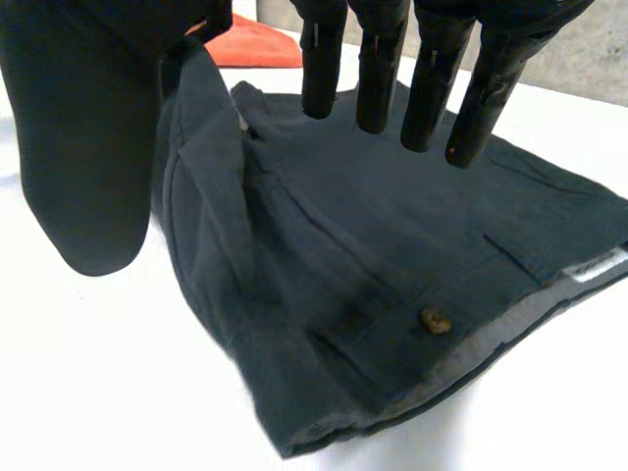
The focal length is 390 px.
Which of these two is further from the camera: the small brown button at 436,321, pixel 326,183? pixel 326,183
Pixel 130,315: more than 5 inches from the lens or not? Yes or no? Yes.
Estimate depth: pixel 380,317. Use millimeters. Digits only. 243
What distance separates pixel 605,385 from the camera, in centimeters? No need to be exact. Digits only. 22
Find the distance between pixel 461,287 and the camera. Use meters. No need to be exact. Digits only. 0.25
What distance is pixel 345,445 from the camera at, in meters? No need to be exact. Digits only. 0.19
